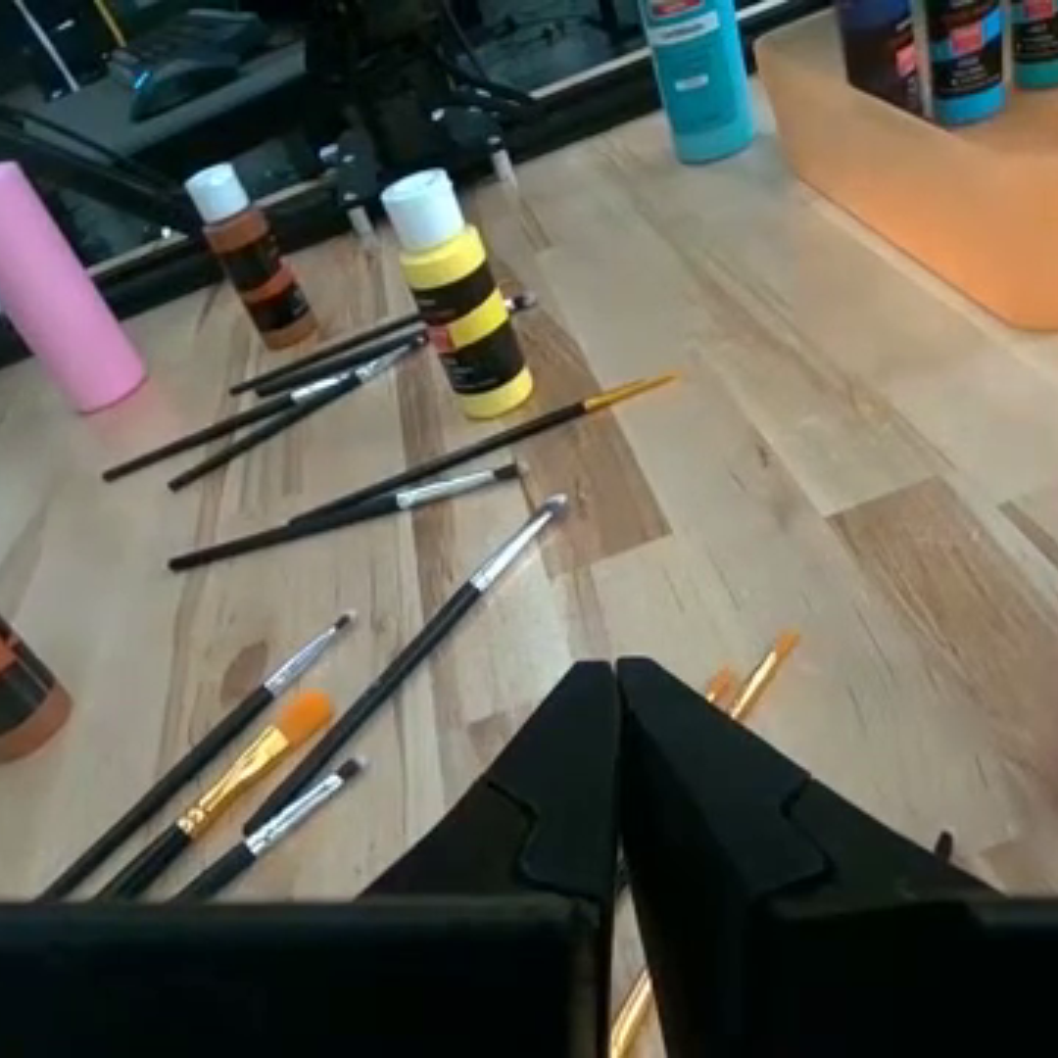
Question: After rotating this photo by 180 degrees, is the yellow bottle at pixel (442,248) to the right or left of the small brown bottle at pixel (239,236)?
Answer: left

Question: To wedge a folded napkin into the gap between the yellow bottle at pixel (442,248) and the small brown bottle at pixel (239,236), which side of the small brown bottle at pixel (239,236) should it go against, from the camera's view: left or right?
Answer: right

